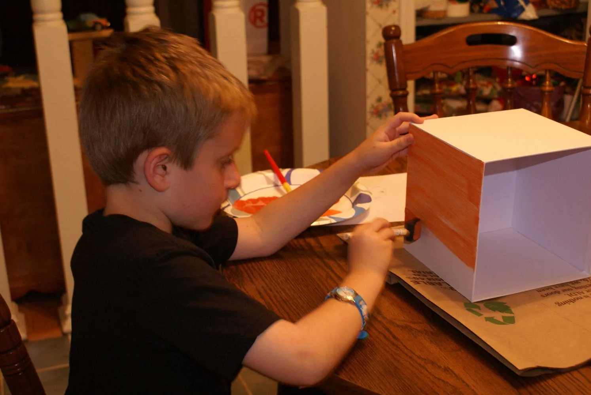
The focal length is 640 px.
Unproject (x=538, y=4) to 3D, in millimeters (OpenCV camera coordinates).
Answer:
(870, -689, 2305)

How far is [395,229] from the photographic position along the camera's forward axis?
0.96m

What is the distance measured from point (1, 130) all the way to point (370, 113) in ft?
3.68

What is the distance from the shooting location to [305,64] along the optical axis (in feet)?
6.41

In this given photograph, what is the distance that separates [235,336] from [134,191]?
0.26 m

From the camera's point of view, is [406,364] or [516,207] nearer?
[406,364]

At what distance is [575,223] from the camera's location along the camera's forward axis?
0.88 meters

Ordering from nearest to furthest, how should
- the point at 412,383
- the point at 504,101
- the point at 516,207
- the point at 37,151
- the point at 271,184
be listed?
the point at 412,383 < the point at 516,207 < the point at 271,184 < the point at 504,101 < the point at 37,151

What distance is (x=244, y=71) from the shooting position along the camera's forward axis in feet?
6.13

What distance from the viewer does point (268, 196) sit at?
123cm

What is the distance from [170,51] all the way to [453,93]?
5.52 ft

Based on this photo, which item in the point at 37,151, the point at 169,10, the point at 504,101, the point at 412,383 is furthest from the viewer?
the point at 169,10

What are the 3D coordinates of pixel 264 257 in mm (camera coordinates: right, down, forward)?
(-49, 95, 1022)

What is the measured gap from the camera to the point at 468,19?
2236mm

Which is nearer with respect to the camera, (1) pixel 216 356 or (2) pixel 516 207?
(1) pixel 216 356

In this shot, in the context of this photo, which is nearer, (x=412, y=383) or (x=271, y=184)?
(x=412, y=383)

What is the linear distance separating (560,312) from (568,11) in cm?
181

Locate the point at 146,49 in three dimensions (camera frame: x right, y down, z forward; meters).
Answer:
(-0.19, -0.19, 0.83)

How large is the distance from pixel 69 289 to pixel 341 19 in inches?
47.8

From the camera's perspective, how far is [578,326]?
748mm

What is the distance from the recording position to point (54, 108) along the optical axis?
5.66 ft

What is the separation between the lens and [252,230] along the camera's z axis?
1040mm

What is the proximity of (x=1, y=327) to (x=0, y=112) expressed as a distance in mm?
1231
